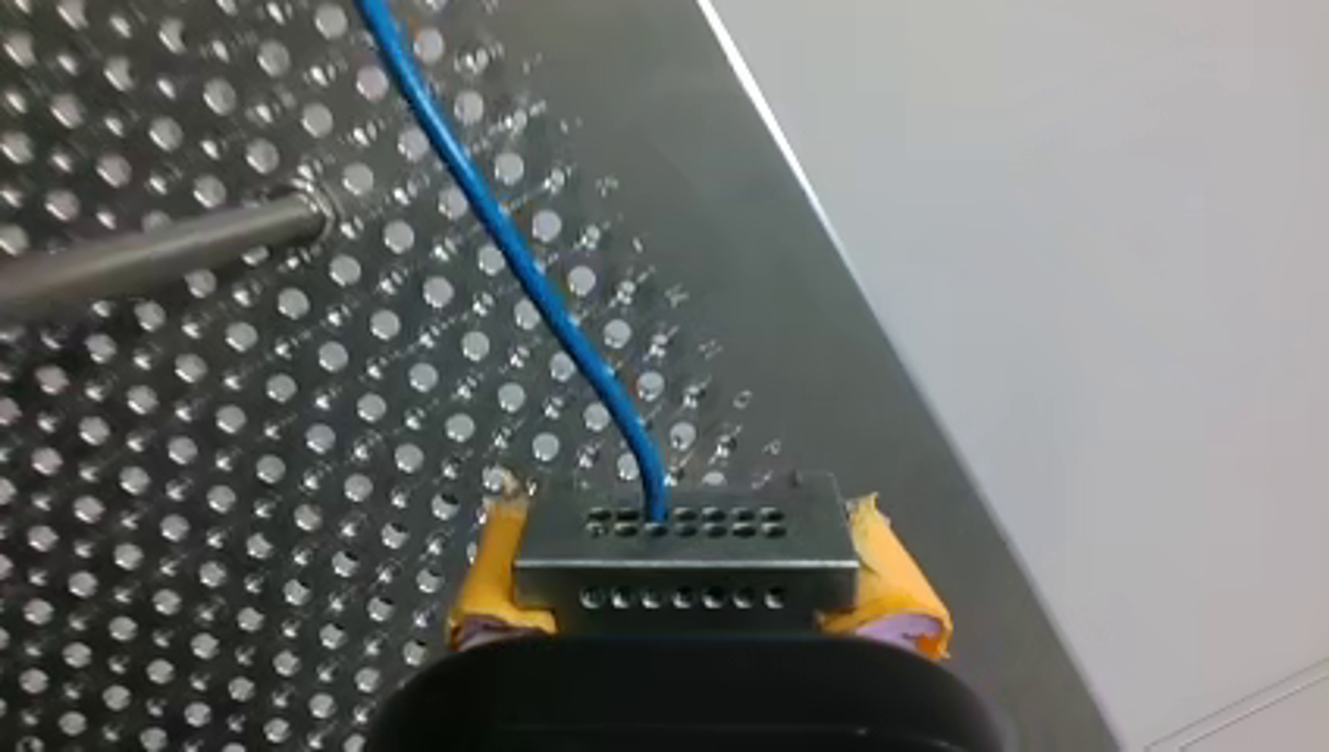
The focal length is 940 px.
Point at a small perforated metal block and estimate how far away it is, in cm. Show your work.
Pixel: (744, 565)
Endpoints: (518, 558), (853, 552)
Size in pixels = √((853 - 518)² + (558 - 552)²) = 335 px
Actual size ≈ 3.9 cm
Distance = focal length × actual size / size in pixels = 940 × 3.9 / 335 = 10.9 cm
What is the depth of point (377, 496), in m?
0.31
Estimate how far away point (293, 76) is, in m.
0.27
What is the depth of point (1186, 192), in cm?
28.6
